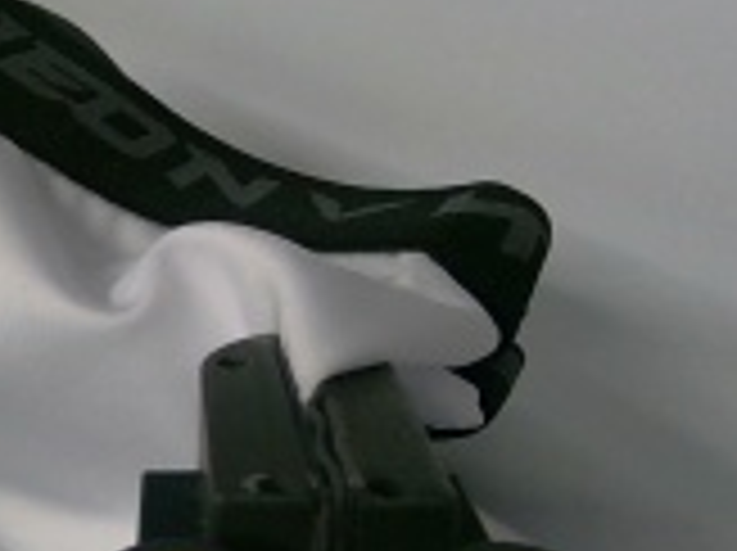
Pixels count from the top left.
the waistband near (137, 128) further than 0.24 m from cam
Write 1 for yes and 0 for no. 0
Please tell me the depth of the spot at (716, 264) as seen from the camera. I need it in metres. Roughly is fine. 0.19
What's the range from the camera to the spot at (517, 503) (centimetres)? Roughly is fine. 18
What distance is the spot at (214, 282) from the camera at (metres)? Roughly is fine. 0.12
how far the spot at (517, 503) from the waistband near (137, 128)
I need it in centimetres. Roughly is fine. 9
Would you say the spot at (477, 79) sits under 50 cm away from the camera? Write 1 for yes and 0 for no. 1
